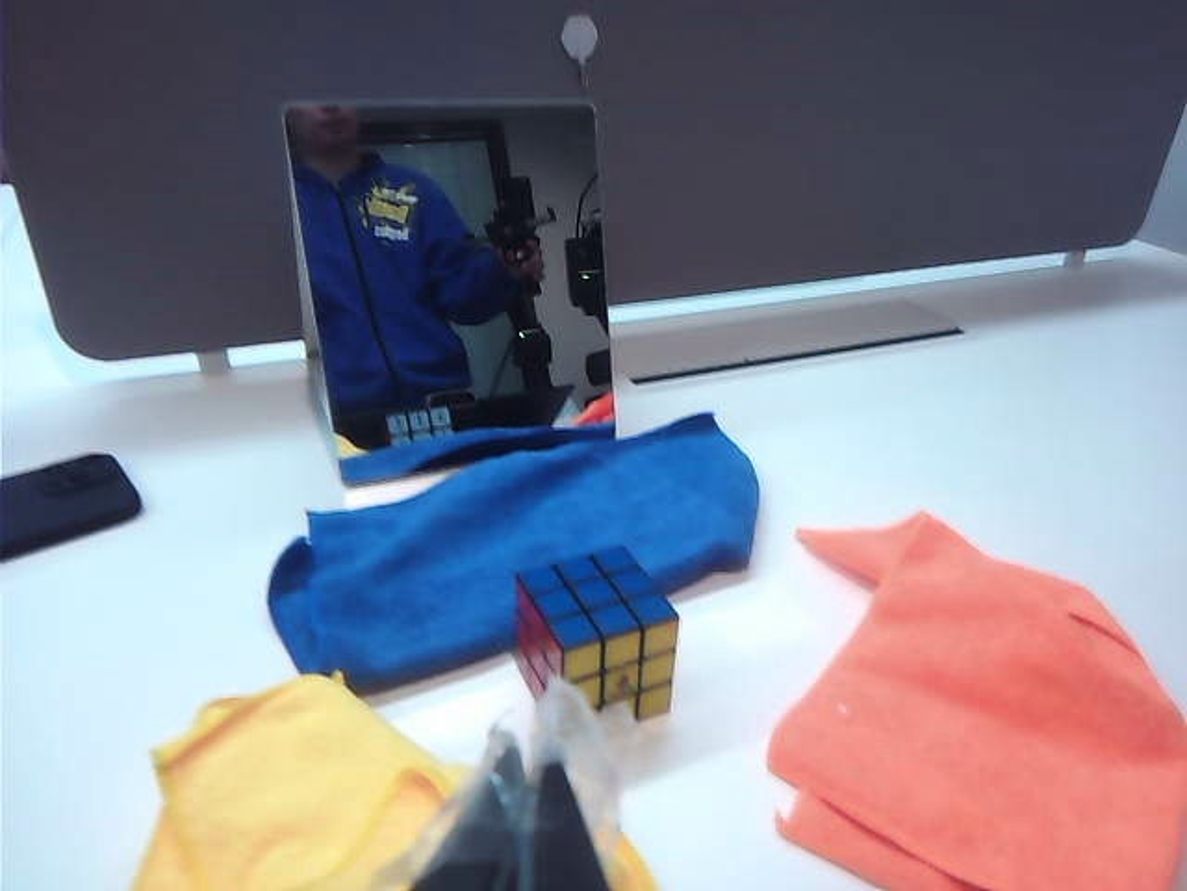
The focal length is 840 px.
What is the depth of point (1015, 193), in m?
0.963
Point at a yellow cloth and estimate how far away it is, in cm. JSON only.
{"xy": [293, 789], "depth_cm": 32.4}
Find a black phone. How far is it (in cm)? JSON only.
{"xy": [67, 500], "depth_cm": 50.9}
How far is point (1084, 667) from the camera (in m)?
0.387
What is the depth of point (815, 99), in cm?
79.5
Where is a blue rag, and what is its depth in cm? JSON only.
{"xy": [394, 594], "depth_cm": 44.3}
